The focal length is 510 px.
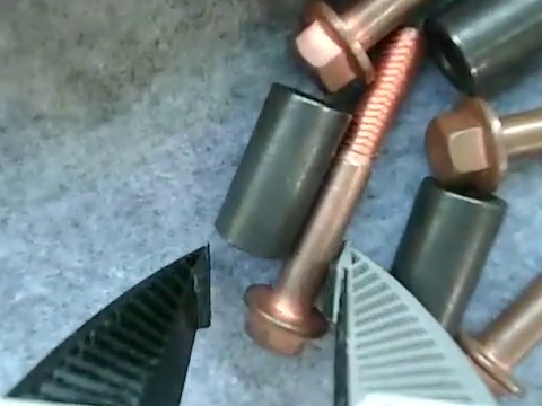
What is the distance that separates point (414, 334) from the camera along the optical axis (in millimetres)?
93

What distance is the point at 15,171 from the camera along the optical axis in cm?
11.5

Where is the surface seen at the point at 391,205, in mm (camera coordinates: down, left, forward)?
(1, -27, 118)

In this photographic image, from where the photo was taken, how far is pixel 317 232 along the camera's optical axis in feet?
0.348

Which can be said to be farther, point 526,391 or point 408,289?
point 526,391

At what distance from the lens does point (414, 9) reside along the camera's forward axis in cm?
9.8

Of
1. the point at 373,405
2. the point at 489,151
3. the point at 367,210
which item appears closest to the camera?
the point at 373,405

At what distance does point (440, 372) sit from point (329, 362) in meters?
0.047

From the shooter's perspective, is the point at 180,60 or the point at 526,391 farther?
the point at 526,391

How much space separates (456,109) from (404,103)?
11mm

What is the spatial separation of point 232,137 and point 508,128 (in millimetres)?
56

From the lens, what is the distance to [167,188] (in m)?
0.117

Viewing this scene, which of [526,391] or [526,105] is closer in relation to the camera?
[526,105]

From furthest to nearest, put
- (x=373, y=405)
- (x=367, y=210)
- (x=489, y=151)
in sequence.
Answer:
(x=367, y=210) → (x=489, y=151) → (x=373, y=405)

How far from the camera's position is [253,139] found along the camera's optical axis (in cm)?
10.4

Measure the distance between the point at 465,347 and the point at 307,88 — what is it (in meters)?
0.065

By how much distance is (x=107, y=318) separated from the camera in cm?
9.6

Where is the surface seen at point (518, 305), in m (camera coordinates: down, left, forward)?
(0.022, -0.053, 0.115)

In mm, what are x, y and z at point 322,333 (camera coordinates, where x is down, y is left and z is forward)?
(28, -11, 111)

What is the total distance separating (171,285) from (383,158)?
0.179 ft

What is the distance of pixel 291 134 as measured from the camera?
99 millimetres

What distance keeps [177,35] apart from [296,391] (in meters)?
0.091

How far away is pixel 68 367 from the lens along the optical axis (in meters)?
0.085
